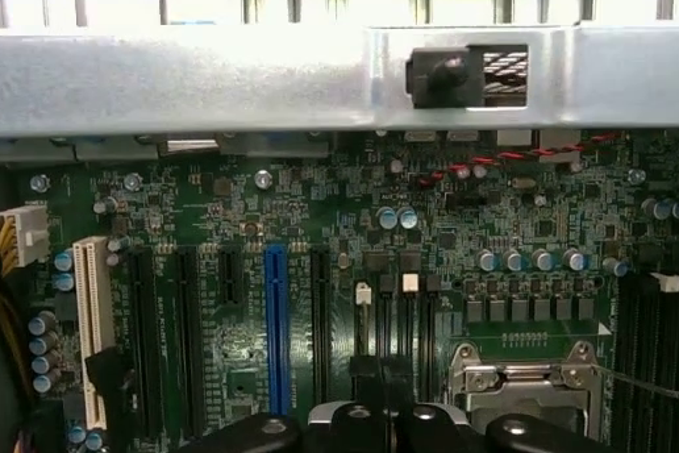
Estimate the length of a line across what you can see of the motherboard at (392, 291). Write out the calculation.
Real size ≈ 27.4 cm
Edges: (36, 318), (632, 274)
Size in pixels = √((632 − 36)² + (318 − 274)²) = 598 px
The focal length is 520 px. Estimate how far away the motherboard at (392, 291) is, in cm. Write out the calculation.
Depth = focal length × real size / size in pixels = 520 × 27.4 / 598 = 23.8 cm
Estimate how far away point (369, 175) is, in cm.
23.5
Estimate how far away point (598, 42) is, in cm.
8.2
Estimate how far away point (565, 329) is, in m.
0.24
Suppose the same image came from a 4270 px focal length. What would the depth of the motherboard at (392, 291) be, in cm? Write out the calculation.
Depth = focal length × real size / size in pixels = 4270 × 27.4 / 598 = 195.6 cm
